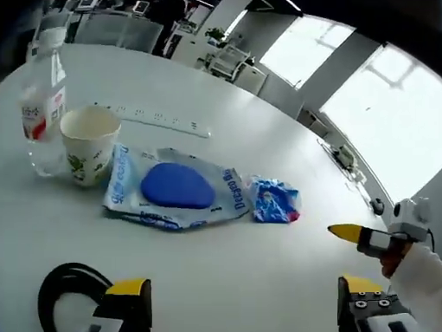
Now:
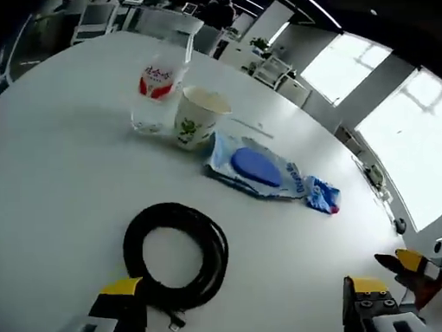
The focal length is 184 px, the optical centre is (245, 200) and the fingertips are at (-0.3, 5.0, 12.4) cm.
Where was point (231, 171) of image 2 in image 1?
[137, 204]
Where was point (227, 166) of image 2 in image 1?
[133, 198]
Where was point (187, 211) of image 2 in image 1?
[83, 270]
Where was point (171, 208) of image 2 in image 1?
[63, 273]
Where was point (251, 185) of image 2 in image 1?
[166, 216]
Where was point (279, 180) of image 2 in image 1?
[210, 198]
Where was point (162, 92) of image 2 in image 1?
[38, 131]
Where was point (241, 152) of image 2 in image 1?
[155, 172]
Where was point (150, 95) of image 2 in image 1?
[32, 137]
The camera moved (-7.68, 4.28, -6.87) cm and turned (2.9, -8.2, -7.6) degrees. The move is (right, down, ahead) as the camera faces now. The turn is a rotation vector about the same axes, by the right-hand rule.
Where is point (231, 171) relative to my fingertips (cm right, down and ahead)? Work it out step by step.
Match in image 1: (137, 204)
Lens distortion: too large to triangulate
Depth by eye ≈ 27.7 cm
Right of the camera = (x - centre x) × depth / focal length = (231 - 245) × 27.7 / 184 = -2.1 cm
Down from the camera = (y - centre y) × depth / focal length = (171 - 200) × 27.7 / 184 = -4.4 cm
Offset = (right, down, depth) - fingertips = (-2.1, -4.4, 27.7) - (-0.3, 5.0, 12.4) = (-1.8, -9.4, 15.3) cm
Would closing now pinch that exact spot? no
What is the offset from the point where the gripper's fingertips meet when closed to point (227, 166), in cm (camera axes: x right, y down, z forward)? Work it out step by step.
Match in image 1: (133, 198)
Lens distortion: too large to triangulate
Depth by eye ≈ 27.8 cm
Right of the camera = (x - centre x) × depth / focal length = (227 - 245) × 27.8 / 184 = -2.7 cm
Down from the camera = (y - centre y) × depth / focal length = (166 - 200) × 27.8 / 184 = -5.1 cm
Offset = (right, down, depth) - fingertips = (-2.7, -5.1, 27.8) - (-0.3, 5.0, 12.4) = (-2.4, -10.1, 15.4) cm
Would closing now pinch that exact spot? no
